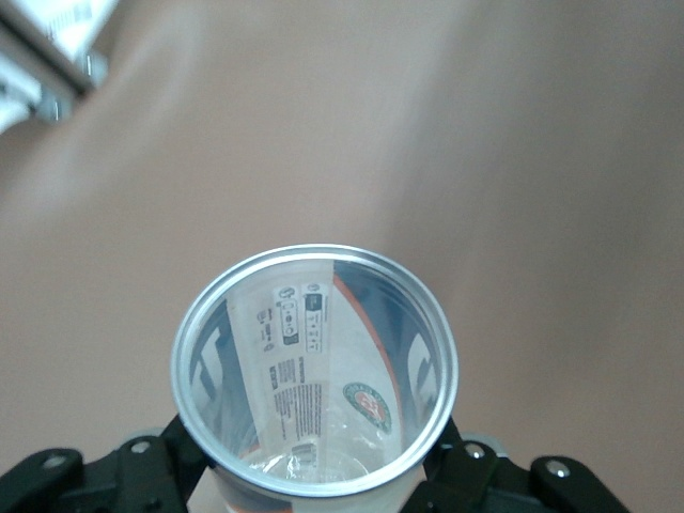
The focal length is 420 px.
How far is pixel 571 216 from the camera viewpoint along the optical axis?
1.455ft

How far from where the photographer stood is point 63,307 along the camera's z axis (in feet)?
1.334

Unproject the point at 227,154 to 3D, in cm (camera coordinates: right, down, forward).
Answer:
(-12.3, -11.1, 43.1)

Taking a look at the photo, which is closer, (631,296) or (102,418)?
(102,418)

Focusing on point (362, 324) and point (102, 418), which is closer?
point (362, 324)

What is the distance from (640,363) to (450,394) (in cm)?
43.0

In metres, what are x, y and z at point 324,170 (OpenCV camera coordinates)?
(-0.022, -0.095, 0.434)

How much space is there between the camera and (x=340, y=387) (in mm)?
170

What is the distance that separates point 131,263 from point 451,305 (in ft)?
1.073

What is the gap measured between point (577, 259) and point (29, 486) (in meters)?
0.474

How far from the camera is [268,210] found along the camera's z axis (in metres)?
0.427

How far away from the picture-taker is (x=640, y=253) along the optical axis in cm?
44.3

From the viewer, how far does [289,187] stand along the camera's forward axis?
430 mm

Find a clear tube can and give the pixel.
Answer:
(317,369)

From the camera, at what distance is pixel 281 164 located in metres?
0.432

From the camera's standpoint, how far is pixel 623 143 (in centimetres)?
45.5

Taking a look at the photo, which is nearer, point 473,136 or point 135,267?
point 135,267

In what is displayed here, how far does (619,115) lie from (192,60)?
472 millimetres
